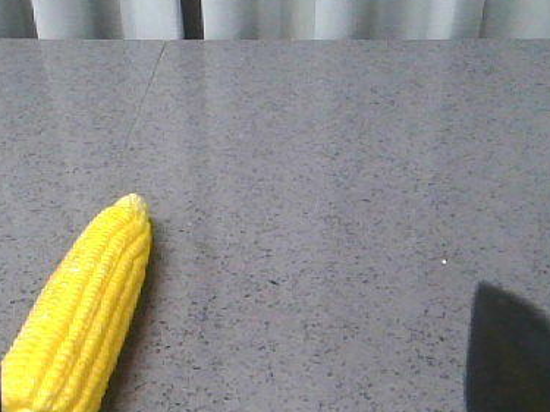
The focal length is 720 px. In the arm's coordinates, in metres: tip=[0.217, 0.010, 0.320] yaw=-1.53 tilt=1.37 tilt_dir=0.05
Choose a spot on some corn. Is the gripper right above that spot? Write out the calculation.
Corn: pixel (57, 365)
Going straight down, the gripper lands: below the image
Offset right in the image ≈ -0.091 m
Offset up in the image ≈ 0.152 m
Image right, in the arm's axes = (cos(yaw), sin(yaw)) = (cos(-1.53), sin(-1.53)) = (0.041, -0.999)
Image up, in the arm's axes = (-sin(yaw), cos(yaw)) = (0.999, 0.041)
Move = offset right · image right + offset up · image up = -0.091 · (0.041, -0.999) + 0.152 · (0.999, 0.041) = (0.148, 0.097) m
Goal = tip + move = (0.217, 0.010) + (0.148, 0.097) = (0.365, 0.107) m
Distance to move = √(0.148² + 0.097²) = 0.177 m
Lined up (within 0.02 m)? 0.177 ≥ 0.02, so no
